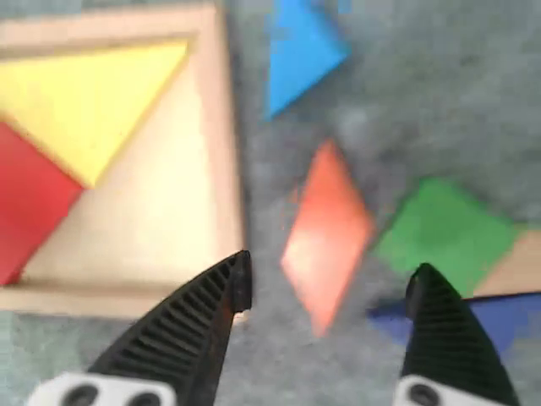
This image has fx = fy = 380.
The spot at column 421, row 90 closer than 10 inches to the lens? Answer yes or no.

Yes.

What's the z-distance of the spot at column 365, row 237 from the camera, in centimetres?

Roughly 13.6 centimetres.

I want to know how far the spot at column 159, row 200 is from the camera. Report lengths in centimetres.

15.7 centimetres, roughly.

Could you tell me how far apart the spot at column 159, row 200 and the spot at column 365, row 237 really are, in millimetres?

Looks like 84 millimetres.

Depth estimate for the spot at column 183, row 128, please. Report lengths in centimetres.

The camera is 14.8 centimetres from the spot at column 183, row 128.

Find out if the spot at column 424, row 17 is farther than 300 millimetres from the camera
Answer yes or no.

No.

